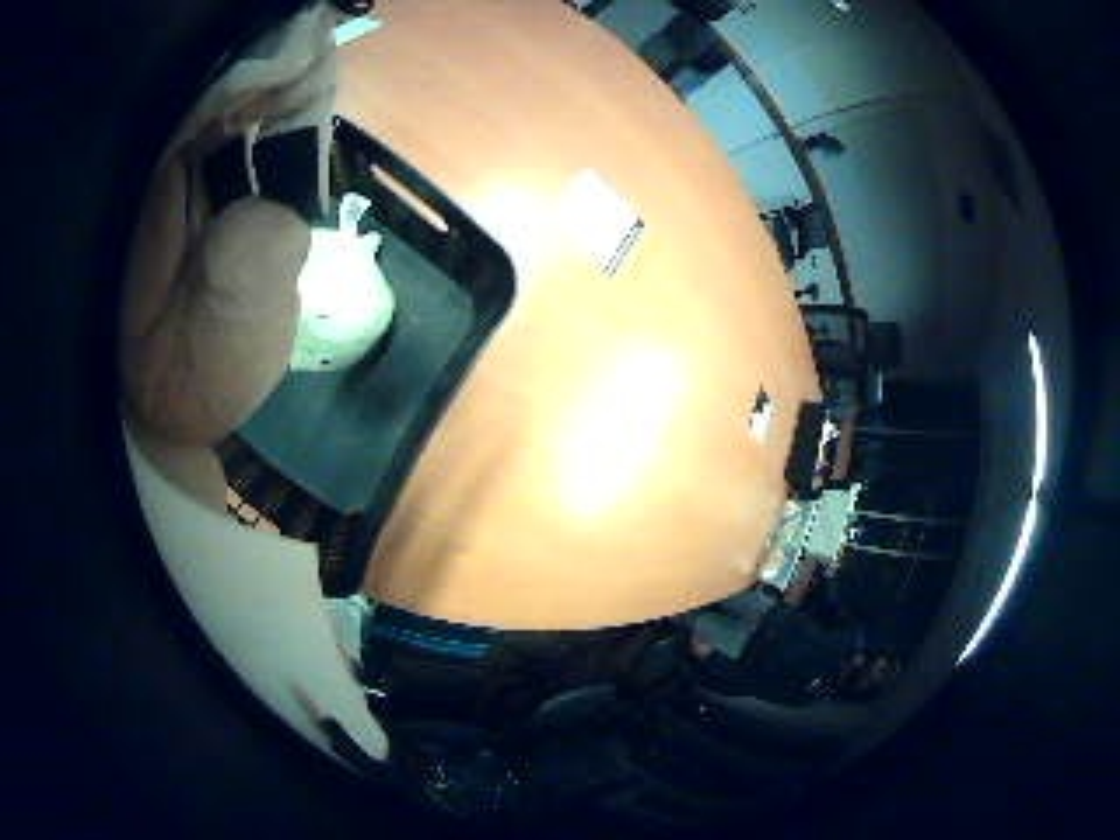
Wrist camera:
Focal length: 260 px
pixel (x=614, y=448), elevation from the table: 0 mm
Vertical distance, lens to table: 346 mm
